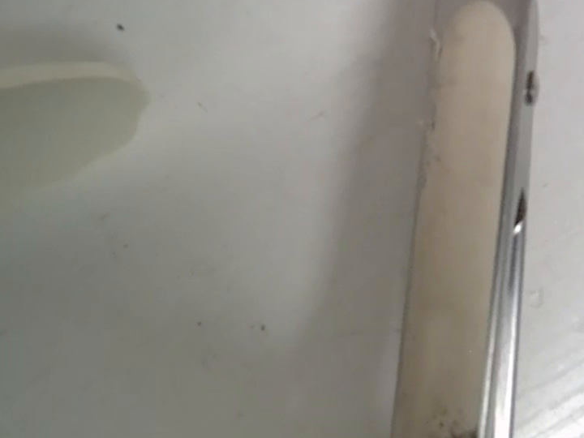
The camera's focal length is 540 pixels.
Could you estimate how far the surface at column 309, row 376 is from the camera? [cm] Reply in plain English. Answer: The surface at column 309, row 376 lies at roughly 11.9 cm from the camera.
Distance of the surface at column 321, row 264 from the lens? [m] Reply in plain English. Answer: Relative to the camera, the surface at column 321, row 264 sits at a depth of 0.116 m.
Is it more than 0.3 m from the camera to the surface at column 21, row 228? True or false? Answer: false
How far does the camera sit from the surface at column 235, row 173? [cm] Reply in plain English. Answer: The estimated depth of the surface at column 235, row 173 from the camera is 11.8 cm.
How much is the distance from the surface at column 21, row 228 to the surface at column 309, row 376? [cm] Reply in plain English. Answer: The distance of the surface at column 21, row 228 from the surface at column 309, row 376 is about 6.4 cm.
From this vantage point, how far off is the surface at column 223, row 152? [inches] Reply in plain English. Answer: In this image, the depth of the surface at column 223, row 152 is roughly 4.6 in.
